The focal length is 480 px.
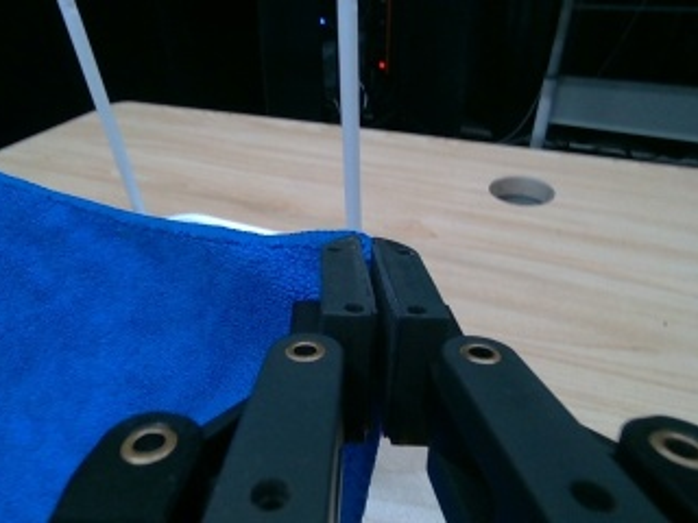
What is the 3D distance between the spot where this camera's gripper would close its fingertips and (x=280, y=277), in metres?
0.028

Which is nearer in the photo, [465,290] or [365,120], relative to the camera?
[465,290]

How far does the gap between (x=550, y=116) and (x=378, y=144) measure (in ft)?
4.087

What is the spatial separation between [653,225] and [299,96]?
1419 mm

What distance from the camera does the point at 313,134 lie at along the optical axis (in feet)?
1.673

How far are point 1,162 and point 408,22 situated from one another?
1.713 m

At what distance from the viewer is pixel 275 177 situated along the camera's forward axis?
1.410 ft

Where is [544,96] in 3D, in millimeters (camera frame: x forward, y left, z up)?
(1467, -593, 502)

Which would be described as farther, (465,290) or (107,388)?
(465,290)

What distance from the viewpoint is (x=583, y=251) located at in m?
0.318

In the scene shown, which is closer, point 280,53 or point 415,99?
point 280,53

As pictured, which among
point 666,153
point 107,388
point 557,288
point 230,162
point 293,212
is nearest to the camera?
point 107,388

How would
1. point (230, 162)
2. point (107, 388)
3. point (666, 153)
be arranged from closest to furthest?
1. point (107, 388)
2. point (230, 162)
3. point (666, 153)

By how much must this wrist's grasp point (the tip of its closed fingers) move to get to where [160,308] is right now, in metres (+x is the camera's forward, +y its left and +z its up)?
(0.040, 0.065, -0.009)

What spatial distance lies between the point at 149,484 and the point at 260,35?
1.696 meters

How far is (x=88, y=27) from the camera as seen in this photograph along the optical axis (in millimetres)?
1222

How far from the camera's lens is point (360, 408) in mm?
81

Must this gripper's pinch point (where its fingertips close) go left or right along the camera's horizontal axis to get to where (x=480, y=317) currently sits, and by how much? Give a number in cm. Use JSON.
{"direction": "right", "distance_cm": 7.1}

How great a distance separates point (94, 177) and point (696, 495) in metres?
0.501

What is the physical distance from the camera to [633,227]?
339 mm

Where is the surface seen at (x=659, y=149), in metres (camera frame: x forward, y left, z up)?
(1.781, -1.137, 0.412)

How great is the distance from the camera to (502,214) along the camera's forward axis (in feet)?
1.184

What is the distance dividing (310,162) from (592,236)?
248 millimetres

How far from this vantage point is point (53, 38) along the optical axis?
1149 mm

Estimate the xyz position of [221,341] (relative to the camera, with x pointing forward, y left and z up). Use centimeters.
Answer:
(13.7, 3.7, -2.3)

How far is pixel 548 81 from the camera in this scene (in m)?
1.442

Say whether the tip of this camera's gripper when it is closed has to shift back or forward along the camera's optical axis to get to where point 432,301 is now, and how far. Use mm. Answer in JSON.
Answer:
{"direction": "back", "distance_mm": 30}
